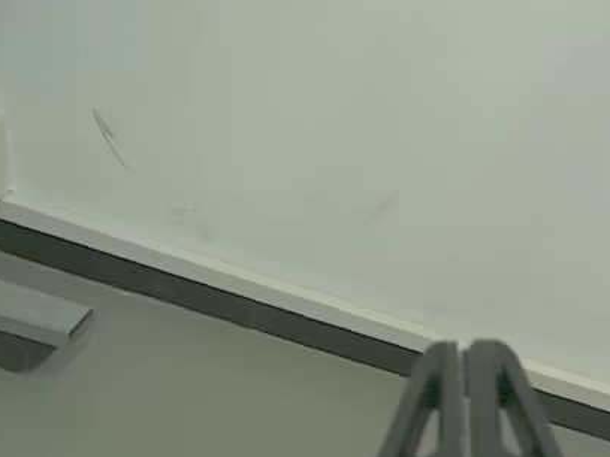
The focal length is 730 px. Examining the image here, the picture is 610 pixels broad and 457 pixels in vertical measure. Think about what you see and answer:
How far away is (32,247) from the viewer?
841mm

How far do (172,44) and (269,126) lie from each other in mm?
107

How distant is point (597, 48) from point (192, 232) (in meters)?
0.435

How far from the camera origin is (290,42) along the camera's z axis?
65.3 cm

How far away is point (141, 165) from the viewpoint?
2.503 feet

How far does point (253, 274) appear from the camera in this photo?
78.6cm

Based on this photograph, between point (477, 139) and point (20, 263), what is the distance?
0.509 m

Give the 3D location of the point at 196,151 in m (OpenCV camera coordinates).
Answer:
(-0.100, -0.071, 0.736)

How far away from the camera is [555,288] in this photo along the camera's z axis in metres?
0.686

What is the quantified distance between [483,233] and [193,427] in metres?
0.329

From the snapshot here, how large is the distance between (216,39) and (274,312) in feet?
0.938

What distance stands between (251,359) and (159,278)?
0.435ft

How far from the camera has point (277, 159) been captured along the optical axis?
0.712 metres

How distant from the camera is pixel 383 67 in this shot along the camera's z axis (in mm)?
636

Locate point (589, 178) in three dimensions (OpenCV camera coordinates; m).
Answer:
(0.251, -0.046, 0.623)

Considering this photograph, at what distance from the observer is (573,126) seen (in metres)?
0.606

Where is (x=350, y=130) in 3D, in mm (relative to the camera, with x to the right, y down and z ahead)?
(42, -88, 674)

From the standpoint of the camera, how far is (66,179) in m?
0.801
